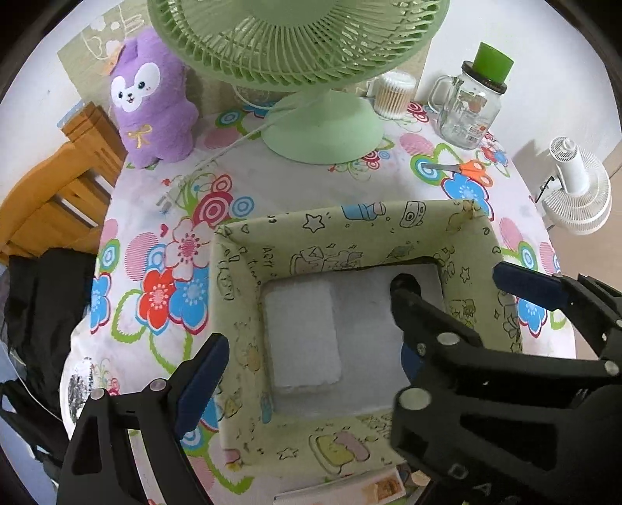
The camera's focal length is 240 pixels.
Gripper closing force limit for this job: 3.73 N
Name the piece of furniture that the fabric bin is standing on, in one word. Table
how long is the white block at 301,330 8.7 cm
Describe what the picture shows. A black gripper reaches over a patterned fabric bin holding a white block, on a table with a flowery cloth, a green fan, a purple plush toy, a glass jar and scissors.
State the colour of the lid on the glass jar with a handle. The lid on the glass jar is green.
Find which of the white block at 301,330 and the green patterned storage box at 350,222 lies farther from the camera. The white block
Would the white block at 301,330 make it through a 7 cm-wide passage? Yes
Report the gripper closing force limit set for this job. 3.73 N
